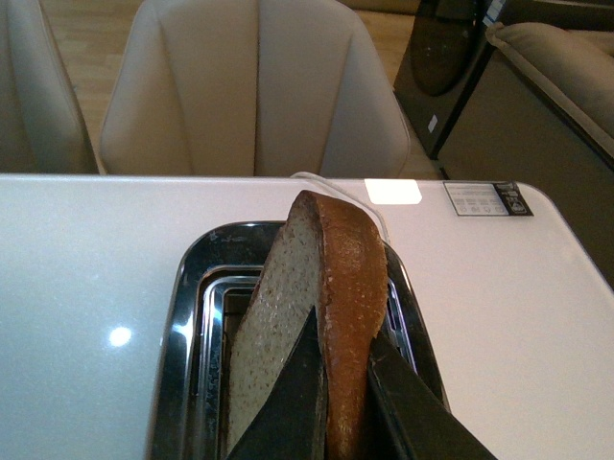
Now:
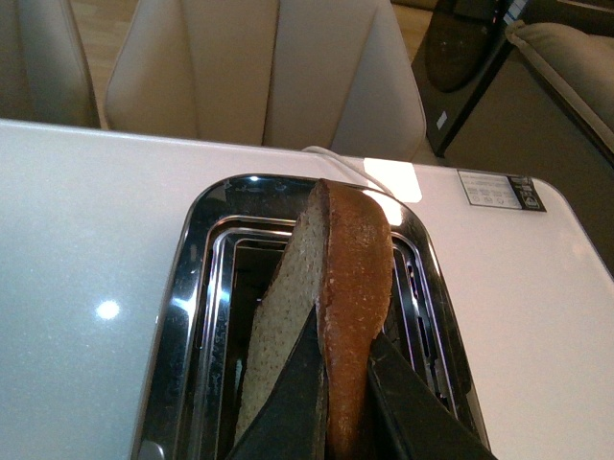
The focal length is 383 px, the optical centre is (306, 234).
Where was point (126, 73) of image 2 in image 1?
[118, 118]
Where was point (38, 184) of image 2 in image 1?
[43, 233]
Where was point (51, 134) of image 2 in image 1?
[51, 183]
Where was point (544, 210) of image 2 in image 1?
[531, 214]
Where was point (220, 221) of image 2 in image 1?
[208, 273]
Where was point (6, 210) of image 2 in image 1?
[14, 261]
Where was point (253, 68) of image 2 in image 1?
[239, 100]
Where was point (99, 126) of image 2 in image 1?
[96, 170]
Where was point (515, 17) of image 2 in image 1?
[494, 19]
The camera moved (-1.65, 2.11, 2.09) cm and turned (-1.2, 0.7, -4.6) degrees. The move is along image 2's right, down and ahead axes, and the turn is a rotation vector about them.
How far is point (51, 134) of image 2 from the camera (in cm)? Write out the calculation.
Same point in image 1: (51, 183)
Lens distortion: small
Corrected for the turn = (51, 183) rotated by (1.2, -0.7, 4.6) degrees = (49, 154)
Disparity in y = 154 − 134 = 20 px
Pixels from centre = 154 − 234 = -80 px
Depth = (focal length × move down − pixels from centre × move ahead) ÷ disparity = (383 × 2.11 − (-80) × 2.09) ÷ 20 = (808.13 − (-167.2)) ÷ 20 = 975.33 ÷ 20 = 48.8 cm
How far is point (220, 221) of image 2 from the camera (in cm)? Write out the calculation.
Same point in image 1: (208, 273)
Lens distortion: small
Corrected for the turn = (208, 273) rotated by (1.2, -0.7, 4.6) degrees = (201, 257)
Disparity in y = 257 − 221 = 36 px
Pixels from centre = 257 − 234 = 23 px
Depth = (focal length × move down − pixels from centre × move ahead) ÷ disparity = (383 × 2.11 − 23 × 2.09) ÷ 36 = (808.13 − 48.07) ÷ 36 = 760.06 ÷ 36 = 21.1 cm
